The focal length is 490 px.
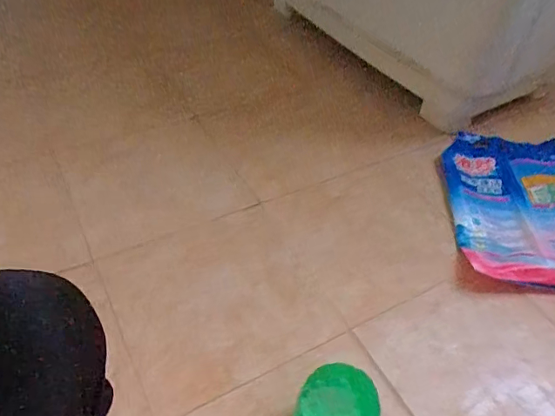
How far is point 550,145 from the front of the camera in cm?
108.3

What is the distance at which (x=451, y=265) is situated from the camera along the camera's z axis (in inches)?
32.14

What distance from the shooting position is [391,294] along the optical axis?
2.562 feet

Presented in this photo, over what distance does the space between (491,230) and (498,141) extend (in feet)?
1.003

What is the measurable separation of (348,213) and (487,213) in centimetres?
26.4

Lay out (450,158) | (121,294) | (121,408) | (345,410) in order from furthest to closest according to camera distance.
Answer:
(450,158), (121,294), (121,408), (345,410)

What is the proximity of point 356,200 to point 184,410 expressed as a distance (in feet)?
1.663

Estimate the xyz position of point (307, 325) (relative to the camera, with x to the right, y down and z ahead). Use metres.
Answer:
(0.047, 0.179, 0.745)

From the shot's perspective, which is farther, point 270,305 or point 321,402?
point 270,305

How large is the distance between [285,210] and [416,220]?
0.814 ft

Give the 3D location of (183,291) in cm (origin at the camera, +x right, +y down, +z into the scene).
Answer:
(-15.3, 13.6, 80.3)

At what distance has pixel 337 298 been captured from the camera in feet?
2.573

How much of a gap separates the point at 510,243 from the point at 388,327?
1.015 feet

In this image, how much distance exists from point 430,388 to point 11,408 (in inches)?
20.96

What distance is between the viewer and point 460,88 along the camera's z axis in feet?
3.367

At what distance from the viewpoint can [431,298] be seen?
0.770 meters

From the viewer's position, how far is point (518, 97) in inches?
42.46

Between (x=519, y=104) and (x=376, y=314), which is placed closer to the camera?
(x=376, y=314)

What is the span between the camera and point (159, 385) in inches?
26.24

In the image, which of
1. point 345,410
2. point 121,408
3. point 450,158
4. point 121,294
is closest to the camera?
point 345,410

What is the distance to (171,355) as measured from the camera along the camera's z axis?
0.705m

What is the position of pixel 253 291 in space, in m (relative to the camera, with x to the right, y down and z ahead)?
(-0.039, 0.137, 0.797)
